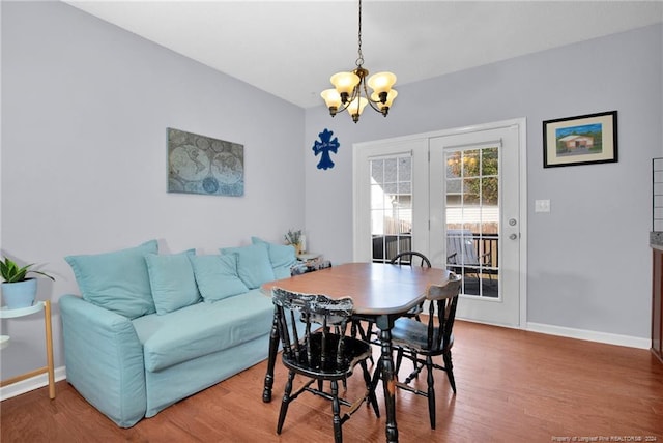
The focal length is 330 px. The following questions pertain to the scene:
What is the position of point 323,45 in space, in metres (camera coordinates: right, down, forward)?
(-0.07, -1.56, 2.96)

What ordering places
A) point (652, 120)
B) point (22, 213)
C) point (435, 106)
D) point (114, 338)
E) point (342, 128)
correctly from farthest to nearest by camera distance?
point (342, 128) → point (435, 106) → point (652, 120) → point (22, 213) → point (114, 338)

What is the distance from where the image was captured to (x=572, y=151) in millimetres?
3043

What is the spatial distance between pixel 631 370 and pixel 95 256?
391 cm

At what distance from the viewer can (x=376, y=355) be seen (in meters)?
2.70

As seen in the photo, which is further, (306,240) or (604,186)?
(306,240)

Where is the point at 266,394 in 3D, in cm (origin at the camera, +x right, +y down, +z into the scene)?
(-40, 107, 206)

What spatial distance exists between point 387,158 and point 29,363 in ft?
12.1

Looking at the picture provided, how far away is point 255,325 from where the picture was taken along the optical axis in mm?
2480

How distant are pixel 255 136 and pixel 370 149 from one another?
141cm

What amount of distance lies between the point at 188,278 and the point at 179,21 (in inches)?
79.5

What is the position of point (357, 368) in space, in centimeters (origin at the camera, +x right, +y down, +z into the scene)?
(20, 111, 252)

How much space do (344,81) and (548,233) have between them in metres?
2.45

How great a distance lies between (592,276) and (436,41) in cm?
251

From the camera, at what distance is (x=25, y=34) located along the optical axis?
86.9 inches

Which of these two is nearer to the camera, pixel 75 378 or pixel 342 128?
pixel 75 378

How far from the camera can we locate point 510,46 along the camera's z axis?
3045mm

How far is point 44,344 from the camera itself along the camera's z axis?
2297 millimetres

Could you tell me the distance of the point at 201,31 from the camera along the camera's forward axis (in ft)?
9.04

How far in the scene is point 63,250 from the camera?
2.37 m

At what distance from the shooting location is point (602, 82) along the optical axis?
2926 millimetres

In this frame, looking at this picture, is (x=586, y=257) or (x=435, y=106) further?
(x=435, y=106)

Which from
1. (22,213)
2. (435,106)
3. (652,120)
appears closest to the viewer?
(22,213)
